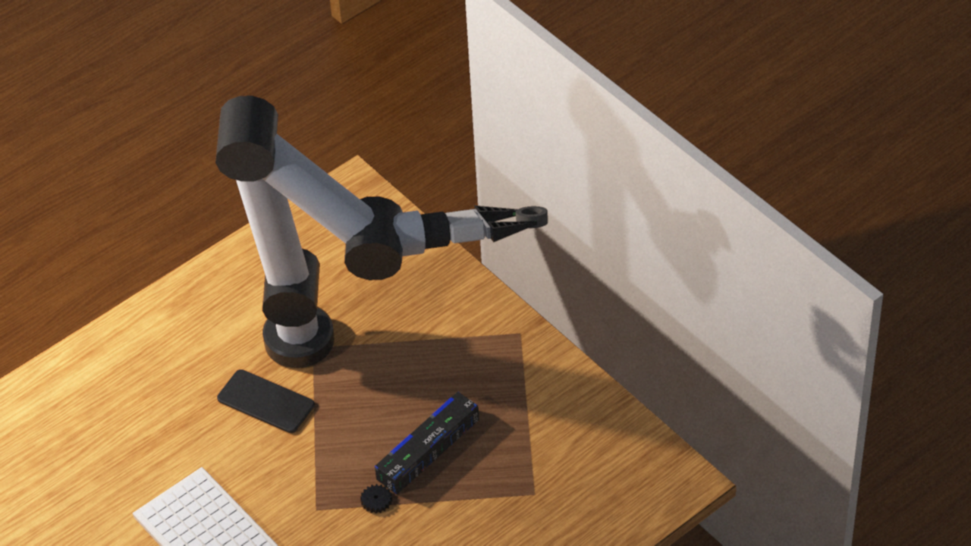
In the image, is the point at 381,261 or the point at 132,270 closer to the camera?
the point at 381,261

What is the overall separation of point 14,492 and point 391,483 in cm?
57.9

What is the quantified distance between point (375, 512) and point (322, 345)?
1.038 ft

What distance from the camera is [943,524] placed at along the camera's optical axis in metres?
4.605

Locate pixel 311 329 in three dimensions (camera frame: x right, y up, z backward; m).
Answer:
(-0.274, -0.089, -3.975)

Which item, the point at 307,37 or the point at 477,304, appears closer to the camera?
the point at 477,304

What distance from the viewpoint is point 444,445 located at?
386.9 cm

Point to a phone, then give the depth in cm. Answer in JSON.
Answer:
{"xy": [265, 400], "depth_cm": 394.7}

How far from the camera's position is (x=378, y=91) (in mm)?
5381

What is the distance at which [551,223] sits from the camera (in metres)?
4.453

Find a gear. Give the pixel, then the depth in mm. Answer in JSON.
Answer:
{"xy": [376, 498], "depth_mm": 3826}

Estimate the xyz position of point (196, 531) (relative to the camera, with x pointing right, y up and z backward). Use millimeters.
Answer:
(-433, -387, -3781)

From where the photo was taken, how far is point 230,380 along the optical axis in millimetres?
3976

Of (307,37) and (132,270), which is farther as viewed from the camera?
(307,37)

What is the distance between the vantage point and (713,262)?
4061mm

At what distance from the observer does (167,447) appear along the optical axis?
3.906 metres

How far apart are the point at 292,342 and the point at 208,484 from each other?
0.281m

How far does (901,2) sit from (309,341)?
2039mm

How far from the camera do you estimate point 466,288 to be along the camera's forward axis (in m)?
4.091
